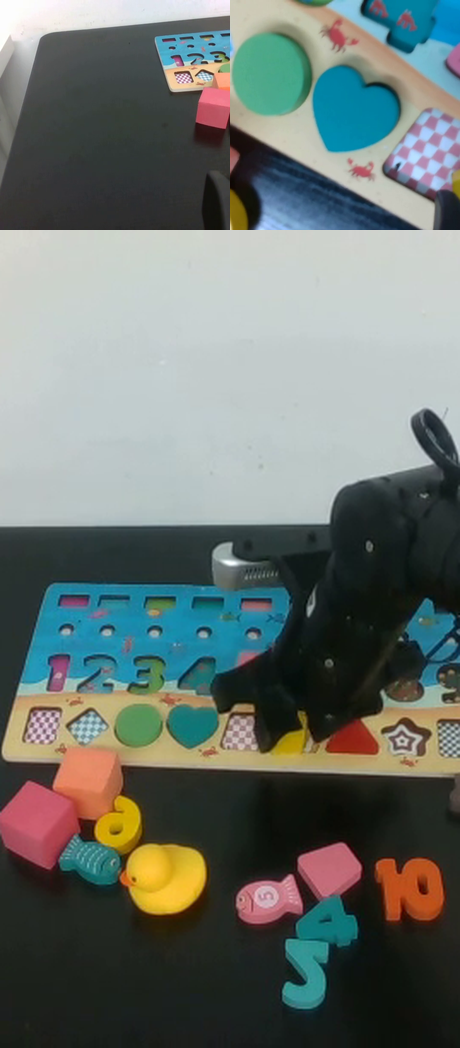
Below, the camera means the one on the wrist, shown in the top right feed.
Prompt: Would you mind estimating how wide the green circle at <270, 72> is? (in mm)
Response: 24 millimeters.

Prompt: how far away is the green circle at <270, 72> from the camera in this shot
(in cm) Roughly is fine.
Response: 9 centimeters.

